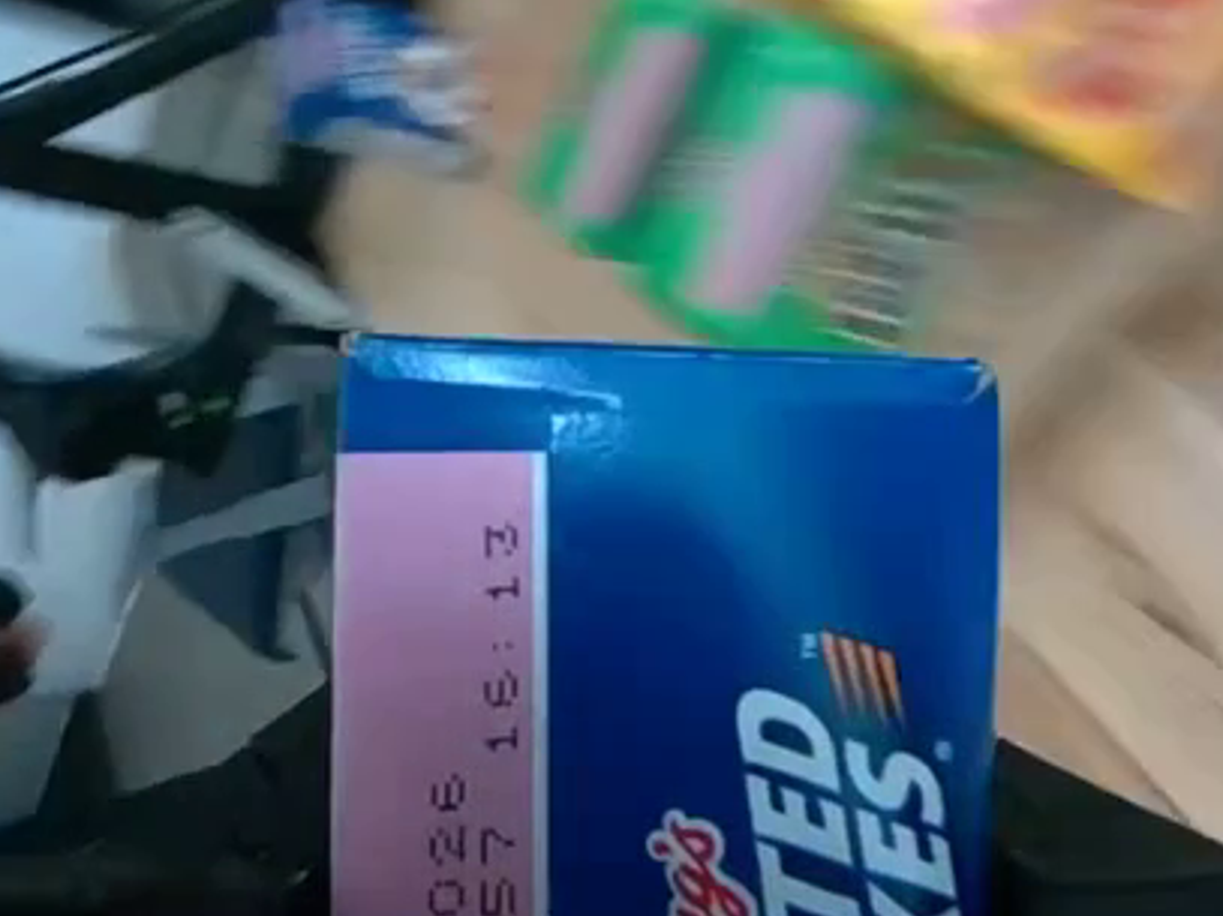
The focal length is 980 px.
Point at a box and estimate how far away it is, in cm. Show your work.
Pixel: (659, 731)
Edge pixels: (335, 682), (993, 692)
Apparent size = sqrt((993 - 335)^2 + (692 - 682)^2) = 658 px
Actual size ≈ 4.3 cm
Distance from the camera = focal length * actual size / apparent size = 980 * 4.3 / 658 = 6.4 cm
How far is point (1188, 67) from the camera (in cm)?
23.1
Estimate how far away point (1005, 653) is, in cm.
34.9
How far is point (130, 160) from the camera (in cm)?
66.2
